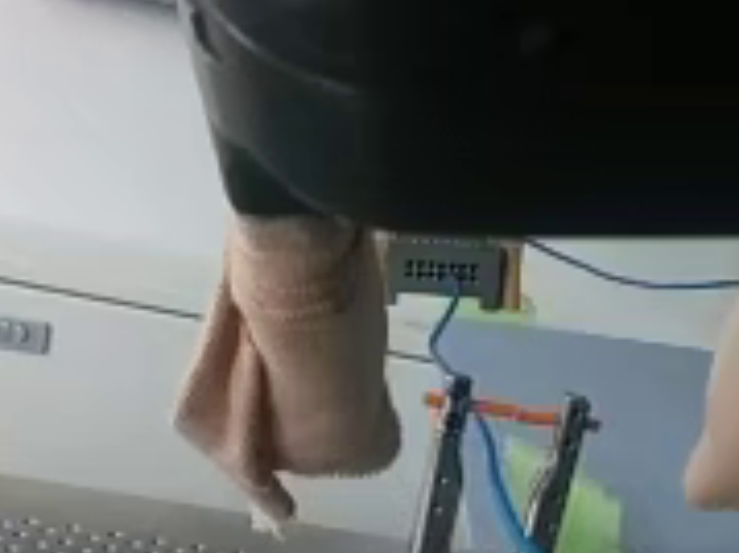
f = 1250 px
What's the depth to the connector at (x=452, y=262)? 0.48 m.
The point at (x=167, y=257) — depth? 1.33 m.
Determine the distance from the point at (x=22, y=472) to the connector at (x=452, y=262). 0.73 m.
